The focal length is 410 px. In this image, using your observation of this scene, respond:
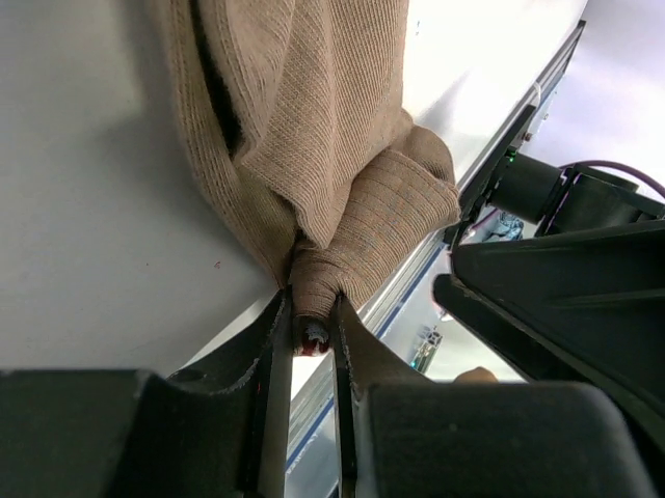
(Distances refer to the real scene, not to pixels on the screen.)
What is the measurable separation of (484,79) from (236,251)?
0.736 ft

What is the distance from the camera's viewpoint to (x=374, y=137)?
0.145m

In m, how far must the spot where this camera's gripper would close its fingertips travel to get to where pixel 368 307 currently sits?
0.149

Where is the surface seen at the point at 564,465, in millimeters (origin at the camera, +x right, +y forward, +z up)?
(17, 30, -16)

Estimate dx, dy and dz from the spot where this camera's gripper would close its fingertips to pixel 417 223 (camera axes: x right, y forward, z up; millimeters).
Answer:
(39, 7, 28)

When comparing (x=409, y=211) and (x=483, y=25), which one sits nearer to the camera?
(x=409, y=211)

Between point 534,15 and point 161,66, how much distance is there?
319 millimetres

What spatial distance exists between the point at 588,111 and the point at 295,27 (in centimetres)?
67.9

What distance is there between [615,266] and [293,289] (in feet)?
0.373

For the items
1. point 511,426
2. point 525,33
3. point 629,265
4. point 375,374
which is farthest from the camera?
point 525,33

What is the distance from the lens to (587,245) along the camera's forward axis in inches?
5.74

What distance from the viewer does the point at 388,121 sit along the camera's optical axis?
15.0cm

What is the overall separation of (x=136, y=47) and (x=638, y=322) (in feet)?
0.537

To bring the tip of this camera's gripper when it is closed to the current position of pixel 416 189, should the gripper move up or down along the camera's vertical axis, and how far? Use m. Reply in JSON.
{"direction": "up", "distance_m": 0.041}

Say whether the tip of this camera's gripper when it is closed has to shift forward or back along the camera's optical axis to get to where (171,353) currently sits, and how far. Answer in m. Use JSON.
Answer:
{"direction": "back", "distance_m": 0.027}

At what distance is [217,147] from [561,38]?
51.7 centimetres

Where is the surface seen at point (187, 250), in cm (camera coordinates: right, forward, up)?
(-3.7, 10.6, 0.0)

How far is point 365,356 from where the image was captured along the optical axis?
3.43 inches

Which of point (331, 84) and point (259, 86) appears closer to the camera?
point (259, 86)

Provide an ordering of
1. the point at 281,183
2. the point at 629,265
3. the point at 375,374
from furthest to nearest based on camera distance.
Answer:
the point at 629,265, the point at 281,183, the point at 375,374

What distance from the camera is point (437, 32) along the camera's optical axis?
17.1 centimetres

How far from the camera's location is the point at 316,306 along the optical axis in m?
0.131

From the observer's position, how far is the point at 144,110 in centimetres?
7.7

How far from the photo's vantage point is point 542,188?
399mm

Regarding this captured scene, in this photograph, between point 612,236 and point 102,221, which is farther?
point 612,236

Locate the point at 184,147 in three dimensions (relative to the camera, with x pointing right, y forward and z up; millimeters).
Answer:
(-32, 87, 22)

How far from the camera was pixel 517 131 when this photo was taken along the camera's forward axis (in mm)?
432
